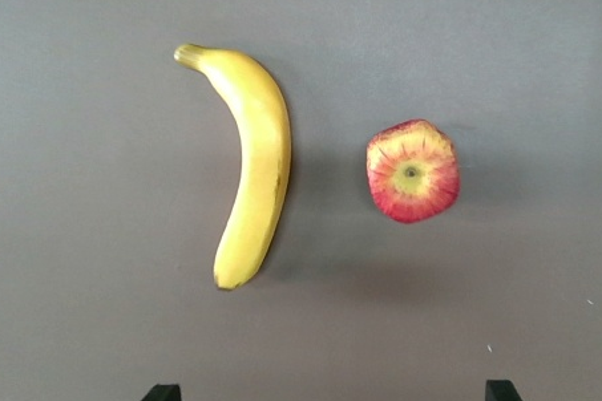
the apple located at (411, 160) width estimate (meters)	0.061
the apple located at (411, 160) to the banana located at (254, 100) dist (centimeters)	12.1
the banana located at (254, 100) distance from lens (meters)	0.369
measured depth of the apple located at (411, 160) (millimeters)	347
